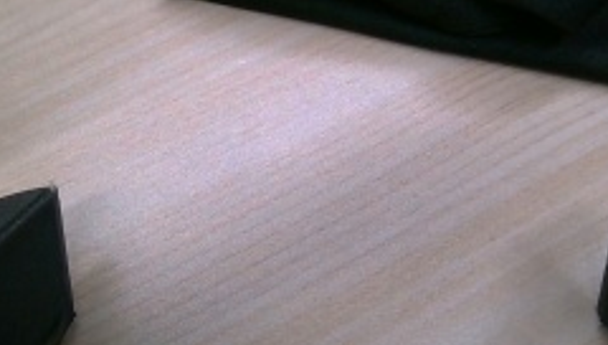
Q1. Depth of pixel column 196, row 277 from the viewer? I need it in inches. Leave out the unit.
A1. 3.9

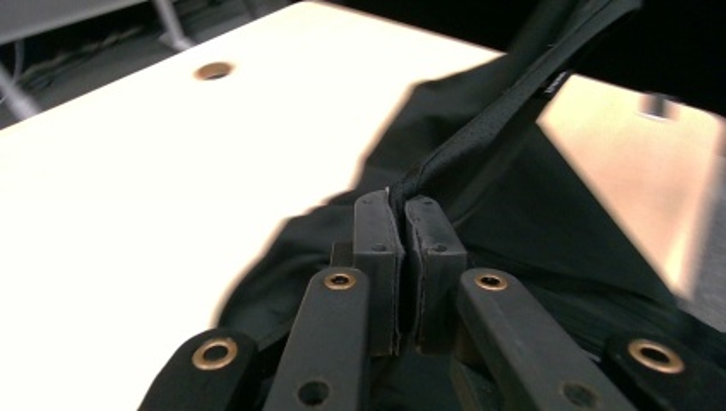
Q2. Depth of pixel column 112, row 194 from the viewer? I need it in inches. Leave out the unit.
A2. 13.1

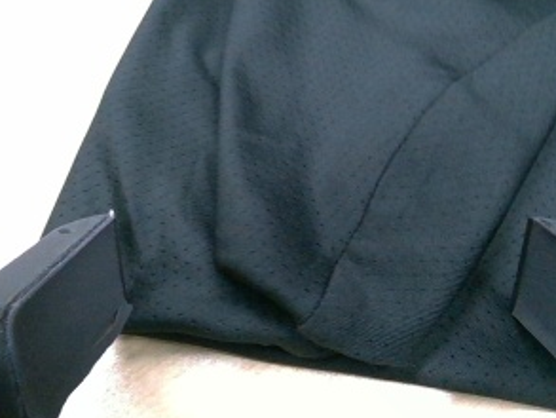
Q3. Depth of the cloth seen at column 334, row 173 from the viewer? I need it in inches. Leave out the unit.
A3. 5.6

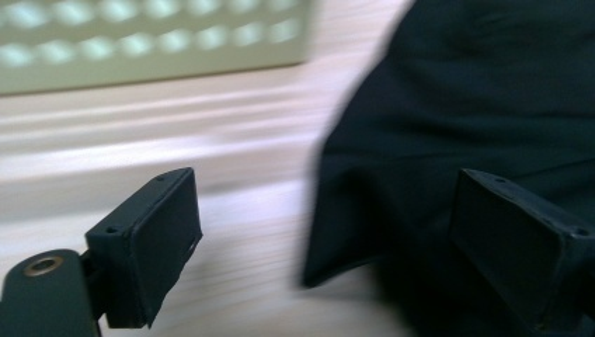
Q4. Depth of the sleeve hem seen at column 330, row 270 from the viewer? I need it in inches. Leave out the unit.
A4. 3.7

